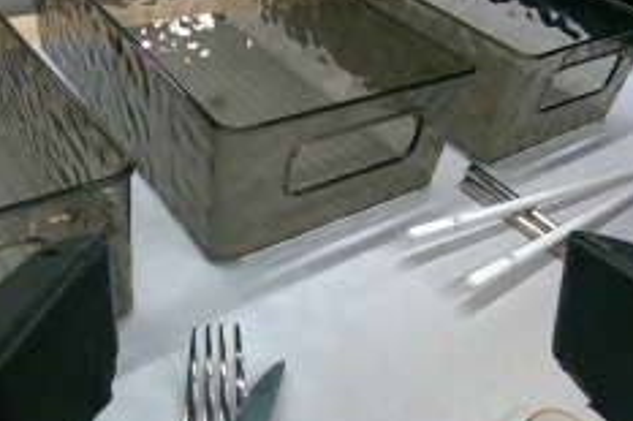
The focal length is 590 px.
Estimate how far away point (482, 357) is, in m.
0.259
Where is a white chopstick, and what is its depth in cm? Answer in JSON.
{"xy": [528, 251], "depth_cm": 31.8}
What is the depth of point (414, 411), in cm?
23.3
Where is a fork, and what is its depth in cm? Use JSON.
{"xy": [215, 376], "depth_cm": 23.2}
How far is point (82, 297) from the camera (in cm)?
8.2
